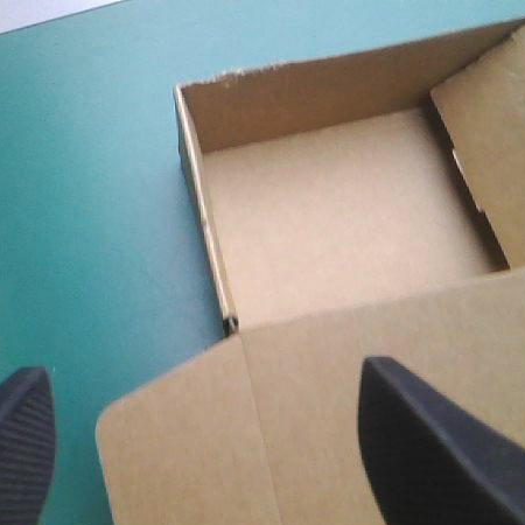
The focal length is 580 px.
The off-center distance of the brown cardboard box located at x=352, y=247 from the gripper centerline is 12.5 centimetres to the right.
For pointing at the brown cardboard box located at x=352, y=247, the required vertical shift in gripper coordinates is down.
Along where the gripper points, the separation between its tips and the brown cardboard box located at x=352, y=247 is 33.3 centimetres.
